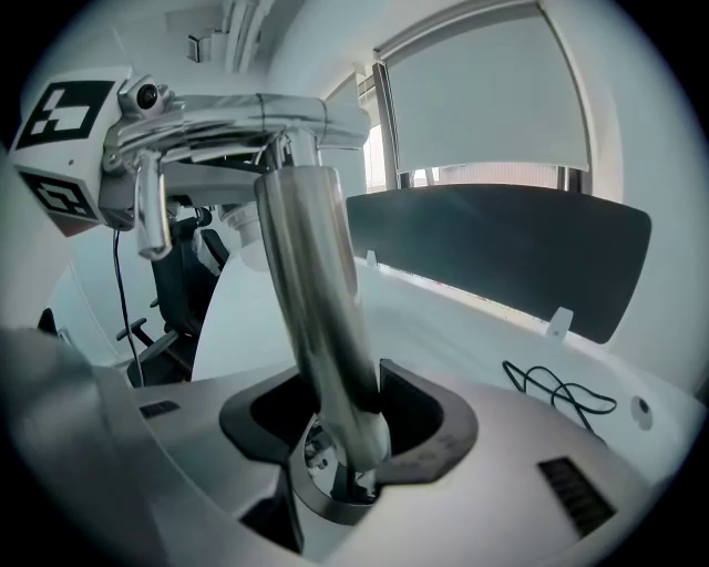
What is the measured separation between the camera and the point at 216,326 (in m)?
0.36

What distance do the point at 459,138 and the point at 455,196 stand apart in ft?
1.13

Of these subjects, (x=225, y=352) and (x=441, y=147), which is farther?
(x=441, y=147)

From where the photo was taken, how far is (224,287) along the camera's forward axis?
60.0 cm

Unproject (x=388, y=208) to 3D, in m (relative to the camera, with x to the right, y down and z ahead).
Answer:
(0.103, -0.220, 0.480)

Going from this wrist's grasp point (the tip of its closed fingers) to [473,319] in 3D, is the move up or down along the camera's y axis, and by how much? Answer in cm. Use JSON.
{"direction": "down", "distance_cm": 3.0}

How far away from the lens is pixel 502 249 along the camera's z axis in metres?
0.27

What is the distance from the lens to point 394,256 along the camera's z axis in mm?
528

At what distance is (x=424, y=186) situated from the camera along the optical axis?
0.36 m

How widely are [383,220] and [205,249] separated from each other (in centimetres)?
135.7

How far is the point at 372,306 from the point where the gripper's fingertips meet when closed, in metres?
0.29

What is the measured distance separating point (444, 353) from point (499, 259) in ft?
0.73

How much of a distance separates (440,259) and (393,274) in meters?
0.18

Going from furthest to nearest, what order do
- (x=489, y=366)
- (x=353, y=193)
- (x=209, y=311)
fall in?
(x=353, y=193)
(x=209, y=311)
(x=489, y=366)

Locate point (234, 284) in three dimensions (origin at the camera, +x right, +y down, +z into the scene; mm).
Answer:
(-506, 13, 617)

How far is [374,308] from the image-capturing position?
1.275 ft

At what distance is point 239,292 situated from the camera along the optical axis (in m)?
0.53

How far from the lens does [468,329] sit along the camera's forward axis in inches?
11.30

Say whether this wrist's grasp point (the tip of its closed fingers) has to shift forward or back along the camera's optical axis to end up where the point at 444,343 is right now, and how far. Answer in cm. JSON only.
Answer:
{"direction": "forward", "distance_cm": 16.0}

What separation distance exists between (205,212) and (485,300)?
1747mm

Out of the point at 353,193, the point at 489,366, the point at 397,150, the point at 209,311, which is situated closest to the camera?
the point at 489,366

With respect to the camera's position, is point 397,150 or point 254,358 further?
point 397,150

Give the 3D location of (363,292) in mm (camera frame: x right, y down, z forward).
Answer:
(27, 34, 464)

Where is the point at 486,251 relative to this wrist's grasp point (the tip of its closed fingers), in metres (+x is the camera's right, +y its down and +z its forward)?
(0.285, -0.114, 0.189)

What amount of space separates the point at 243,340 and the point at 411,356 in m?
0.34

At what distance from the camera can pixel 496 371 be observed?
192 millimetres

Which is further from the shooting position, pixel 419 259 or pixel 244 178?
pixel 419 259
